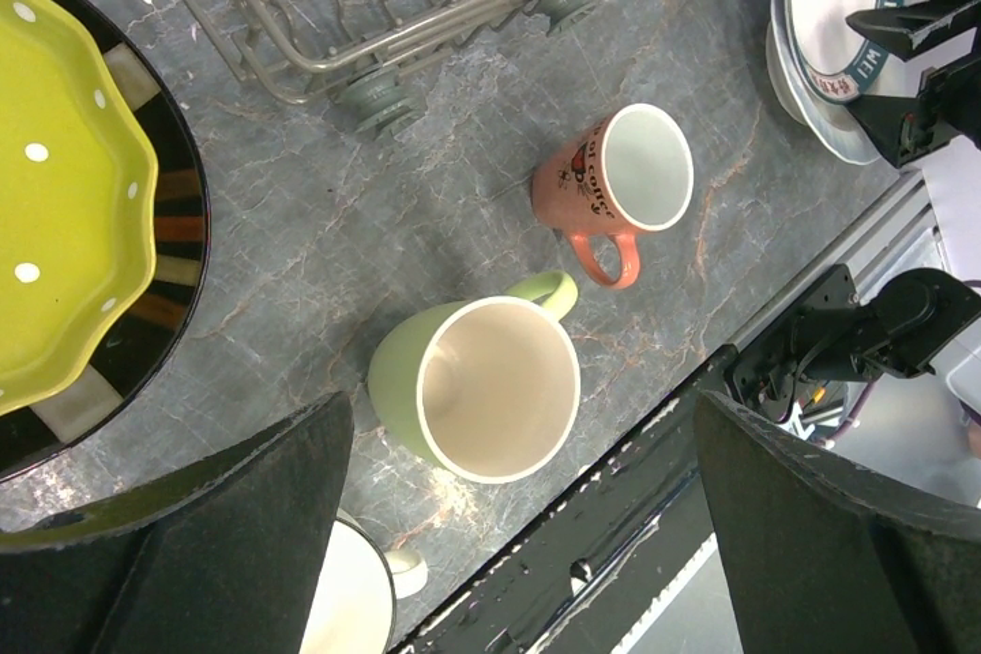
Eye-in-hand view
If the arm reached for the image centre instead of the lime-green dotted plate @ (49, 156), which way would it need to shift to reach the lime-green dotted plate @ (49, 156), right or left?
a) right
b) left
b
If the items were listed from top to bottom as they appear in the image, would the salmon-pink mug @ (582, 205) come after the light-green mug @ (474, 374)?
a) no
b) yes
a
